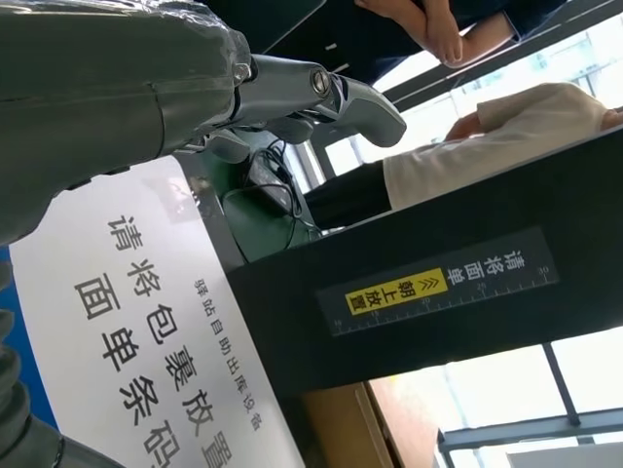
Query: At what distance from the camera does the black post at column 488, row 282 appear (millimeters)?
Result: 348 mm
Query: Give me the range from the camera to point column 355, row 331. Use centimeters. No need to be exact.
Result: 40 cm
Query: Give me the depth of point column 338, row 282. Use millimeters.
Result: 395 mm
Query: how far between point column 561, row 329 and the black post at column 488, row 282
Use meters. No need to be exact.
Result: 0.06 m
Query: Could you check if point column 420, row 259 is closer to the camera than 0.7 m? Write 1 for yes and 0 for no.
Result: 1
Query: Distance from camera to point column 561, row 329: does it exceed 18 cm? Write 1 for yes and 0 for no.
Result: 1
